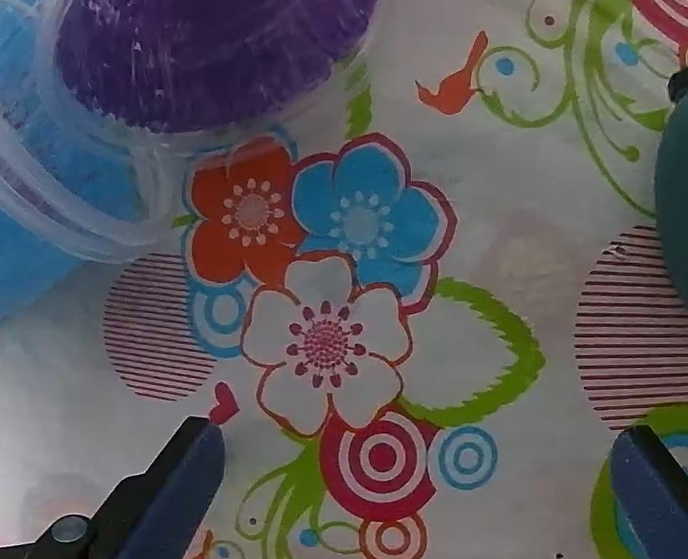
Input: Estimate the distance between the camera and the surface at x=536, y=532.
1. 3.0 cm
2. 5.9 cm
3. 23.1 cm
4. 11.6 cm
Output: 4
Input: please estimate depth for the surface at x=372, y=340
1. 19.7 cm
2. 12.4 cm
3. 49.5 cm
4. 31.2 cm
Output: 2
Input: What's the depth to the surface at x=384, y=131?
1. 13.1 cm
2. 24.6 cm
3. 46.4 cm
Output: 1
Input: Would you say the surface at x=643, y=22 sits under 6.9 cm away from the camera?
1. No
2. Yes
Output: 1
